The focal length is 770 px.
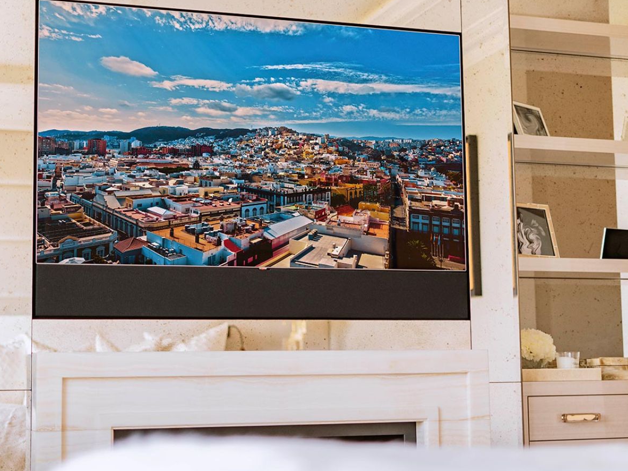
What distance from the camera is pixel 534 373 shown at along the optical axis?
317cm

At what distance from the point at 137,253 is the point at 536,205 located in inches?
68.6

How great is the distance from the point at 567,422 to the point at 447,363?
2.03ft

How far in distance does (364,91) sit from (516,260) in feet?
3.11

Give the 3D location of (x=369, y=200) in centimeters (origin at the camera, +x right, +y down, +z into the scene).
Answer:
(23, -14, 317)

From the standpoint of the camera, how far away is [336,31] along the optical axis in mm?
3206

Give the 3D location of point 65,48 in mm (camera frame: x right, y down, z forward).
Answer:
(-937, -702, 2883)

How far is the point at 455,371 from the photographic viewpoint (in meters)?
2.91

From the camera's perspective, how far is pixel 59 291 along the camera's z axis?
9.18ft

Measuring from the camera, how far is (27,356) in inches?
107

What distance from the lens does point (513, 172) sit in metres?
3.25

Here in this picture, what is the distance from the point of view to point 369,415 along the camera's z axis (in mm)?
2819

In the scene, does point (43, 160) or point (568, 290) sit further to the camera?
point (568, 290)

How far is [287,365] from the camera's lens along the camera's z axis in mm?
2742

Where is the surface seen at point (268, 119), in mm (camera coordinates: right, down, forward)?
(-183, -468, 3090)

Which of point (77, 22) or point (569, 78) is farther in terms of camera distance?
point (569, 78)

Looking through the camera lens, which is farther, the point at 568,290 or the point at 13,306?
the point at 568,290

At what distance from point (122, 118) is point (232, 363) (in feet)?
3.36

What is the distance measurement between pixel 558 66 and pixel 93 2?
2.08 meters

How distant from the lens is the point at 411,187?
3.23m

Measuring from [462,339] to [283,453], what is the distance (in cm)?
271
